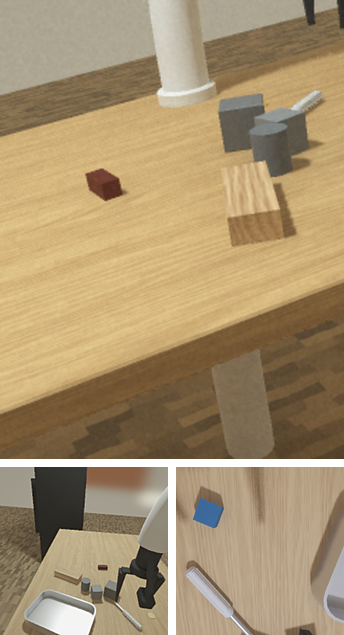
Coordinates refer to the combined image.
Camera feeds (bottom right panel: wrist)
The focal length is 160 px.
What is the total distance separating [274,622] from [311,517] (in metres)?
0.144

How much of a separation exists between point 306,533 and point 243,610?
12.7cm

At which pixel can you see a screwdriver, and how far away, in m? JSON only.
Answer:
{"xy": [214, 597], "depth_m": 0.189}

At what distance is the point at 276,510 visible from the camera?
190mm

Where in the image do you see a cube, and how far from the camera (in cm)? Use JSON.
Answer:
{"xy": [208, 513], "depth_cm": 15.9}

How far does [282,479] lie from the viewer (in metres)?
0.184

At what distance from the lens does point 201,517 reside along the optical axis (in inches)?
6.27

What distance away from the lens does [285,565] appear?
206 millimetres

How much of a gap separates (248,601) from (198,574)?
0.074 m

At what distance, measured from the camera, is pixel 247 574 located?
7.99 inches

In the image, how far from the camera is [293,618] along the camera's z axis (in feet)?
0.735

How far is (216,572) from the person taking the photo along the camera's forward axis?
197 millimetres

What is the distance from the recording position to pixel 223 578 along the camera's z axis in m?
0.200

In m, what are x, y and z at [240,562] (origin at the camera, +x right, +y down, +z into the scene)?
(-0.024, 0.014, 0.198)

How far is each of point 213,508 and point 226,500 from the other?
0.027 m

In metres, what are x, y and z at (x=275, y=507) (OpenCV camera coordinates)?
(0.018, -0.050, 0.189)
